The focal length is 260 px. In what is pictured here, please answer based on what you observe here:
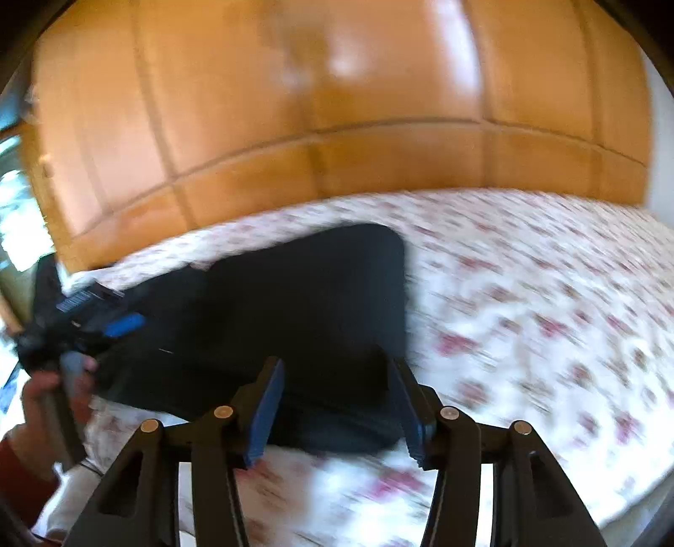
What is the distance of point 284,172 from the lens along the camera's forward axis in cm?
53.3

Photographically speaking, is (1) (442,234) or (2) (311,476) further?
(1) (442,234)

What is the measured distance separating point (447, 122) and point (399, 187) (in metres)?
0.19

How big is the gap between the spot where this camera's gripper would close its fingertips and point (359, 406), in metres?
0.03

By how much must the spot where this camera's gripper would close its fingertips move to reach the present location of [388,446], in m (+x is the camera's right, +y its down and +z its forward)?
(0.031, 0.057, 0.005)

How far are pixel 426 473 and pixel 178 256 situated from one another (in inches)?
22.69

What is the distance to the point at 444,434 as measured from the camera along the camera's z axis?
69mm

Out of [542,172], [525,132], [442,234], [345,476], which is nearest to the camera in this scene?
[345,476]

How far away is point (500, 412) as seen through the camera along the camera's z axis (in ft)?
0.44

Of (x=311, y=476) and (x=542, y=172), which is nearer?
(x=311, y=476)

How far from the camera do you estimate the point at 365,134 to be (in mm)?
461

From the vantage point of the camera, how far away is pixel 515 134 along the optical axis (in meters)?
0.39

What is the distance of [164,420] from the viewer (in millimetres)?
174

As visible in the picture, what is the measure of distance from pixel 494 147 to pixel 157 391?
701 millimetres

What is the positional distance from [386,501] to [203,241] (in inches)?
22.38

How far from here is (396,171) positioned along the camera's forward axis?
0.50 m

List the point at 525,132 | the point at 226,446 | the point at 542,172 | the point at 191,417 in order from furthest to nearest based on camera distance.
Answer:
1. the point at 542,172
2. the point at 525,132
3. the point at 191,417
4. the point at 226,446

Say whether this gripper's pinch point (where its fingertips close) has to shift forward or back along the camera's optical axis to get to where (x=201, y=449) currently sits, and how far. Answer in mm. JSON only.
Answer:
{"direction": "back", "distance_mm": 73}

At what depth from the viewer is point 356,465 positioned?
13.4 centimetres

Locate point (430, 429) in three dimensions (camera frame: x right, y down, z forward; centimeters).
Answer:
(3.0, 4.3, 6.8)

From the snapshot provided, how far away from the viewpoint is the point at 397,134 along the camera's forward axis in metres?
0.45

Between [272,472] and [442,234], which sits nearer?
[272,472]

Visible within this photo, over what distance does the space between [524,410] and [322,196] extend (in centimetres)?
54.7

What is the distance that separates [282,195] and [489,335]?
528 mm

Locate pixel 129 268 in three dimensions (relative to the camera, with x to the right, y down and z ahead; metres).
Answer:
(-0.560, -0.064, 0.543)

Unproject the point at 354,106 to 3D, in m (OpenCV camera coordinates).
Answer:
(0.039, -0.374, 0.424)

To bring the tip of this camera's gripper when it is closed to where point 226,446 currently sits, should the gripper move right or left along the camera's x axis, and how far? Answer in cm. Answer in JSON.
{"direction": "left", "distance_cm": 3.3}
